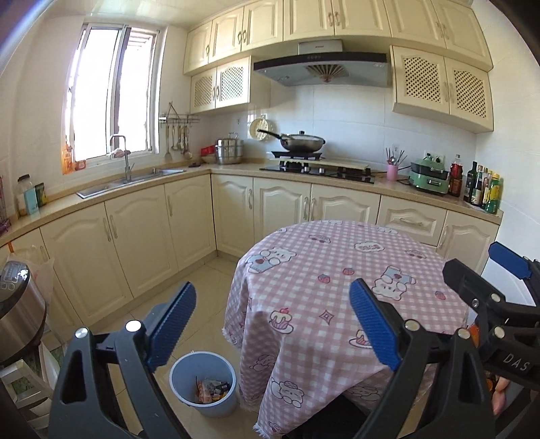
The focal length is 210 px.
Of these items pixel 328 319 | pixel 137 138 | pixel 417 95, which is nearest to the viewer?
pixel 328 319

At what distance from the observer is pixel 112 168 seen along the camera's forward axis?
4.049 ft

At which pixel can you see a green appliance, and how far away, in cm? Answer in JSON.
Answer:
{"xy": [429, 177], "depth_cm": 91.0}

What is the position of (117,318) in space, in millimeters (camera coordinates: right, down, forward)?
(-1015, 610, 981)

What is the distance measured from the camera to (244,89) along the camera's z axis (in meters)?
1.44

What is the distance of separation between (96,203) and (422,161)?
1839 mm

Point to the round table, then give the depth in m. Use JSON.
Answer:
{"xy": [334, 270], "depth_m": 0.445}

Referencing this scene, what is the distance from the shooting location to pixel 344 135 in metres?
1.48

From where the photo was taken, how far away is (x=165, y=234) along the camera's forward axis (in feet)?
4.19

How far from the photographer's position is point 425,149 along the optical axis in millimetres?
1183

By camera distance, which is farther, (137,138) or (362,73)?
(137,138)

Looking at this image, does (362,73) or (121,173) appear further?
(121,173)

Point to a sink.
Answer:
[136,179]

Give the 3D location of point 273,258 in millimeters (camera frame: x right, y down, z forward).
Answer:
(4, 78, 497)

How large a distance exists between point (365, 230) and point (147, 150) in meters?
1.92

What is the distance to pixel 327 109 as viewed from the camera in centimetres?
146.9

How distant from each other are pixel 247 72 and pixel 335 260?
164.8 centimetres

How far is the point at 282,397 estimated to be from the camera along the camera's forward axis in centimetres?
28.9

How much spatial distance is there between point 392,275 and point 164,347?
1.575 ft

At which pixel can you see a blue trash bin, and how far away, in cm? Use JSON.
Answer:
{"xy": [203, 383], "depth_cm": 67.5}

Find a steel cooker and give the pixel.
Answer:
(17, 304)

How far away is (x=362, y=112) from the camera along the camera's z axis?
4.413ft
